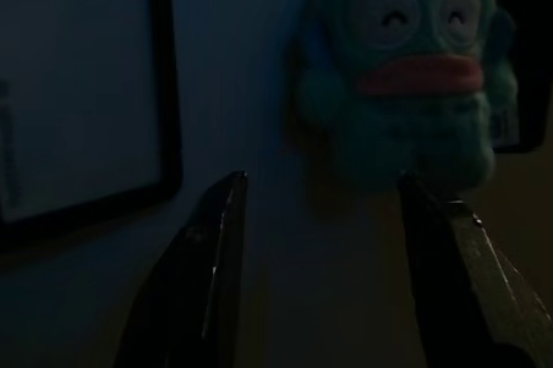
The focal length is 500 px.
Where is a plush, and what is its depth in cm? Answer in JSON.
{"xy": [406, 76], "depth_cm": 17.4}
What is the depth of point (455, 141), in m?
0.182
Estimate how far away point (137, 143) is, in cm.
16.4
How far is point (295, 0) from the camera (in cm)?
19.1
